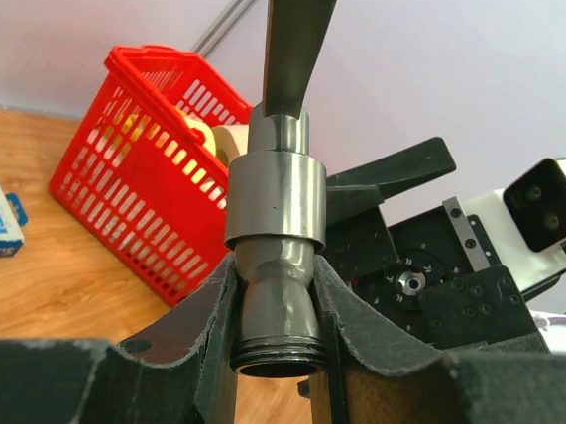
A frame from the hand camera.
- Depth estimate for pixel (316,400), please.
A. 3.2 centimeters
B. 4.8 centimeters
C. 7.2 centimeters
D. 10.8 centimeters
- D
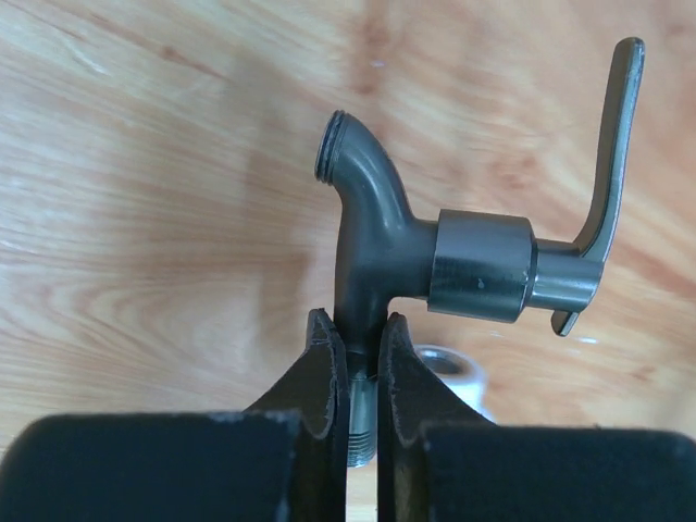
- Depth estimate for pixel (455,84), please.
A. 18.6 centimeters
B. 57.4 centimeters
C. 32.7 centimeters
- A
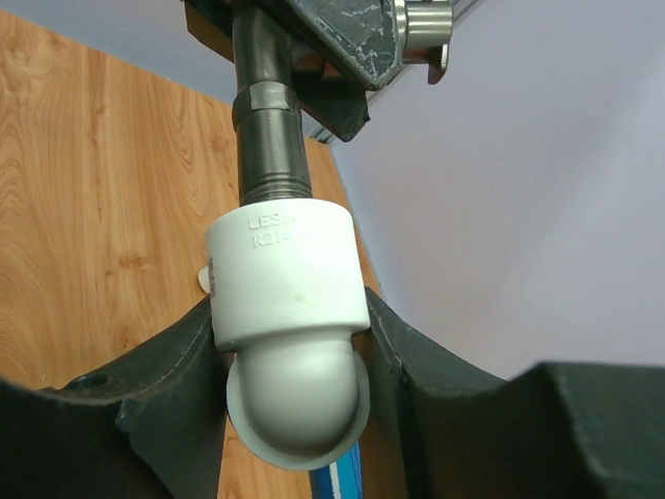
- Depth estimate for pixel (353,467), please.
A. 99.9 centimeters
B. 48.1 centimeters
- B
